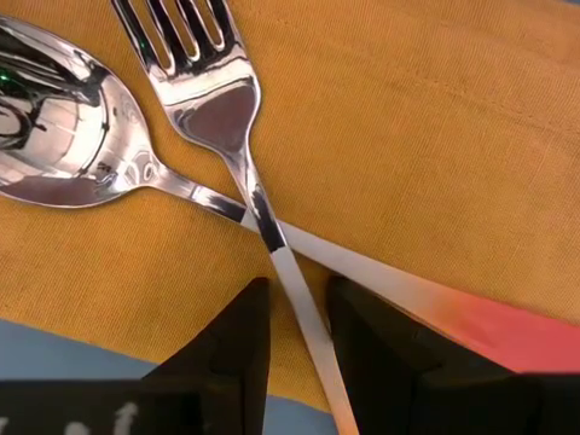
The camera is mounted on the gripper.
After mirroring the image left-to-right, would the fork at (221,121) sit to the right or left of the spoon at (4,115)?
left
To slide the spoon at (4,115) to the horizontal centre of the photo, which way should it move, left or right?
right
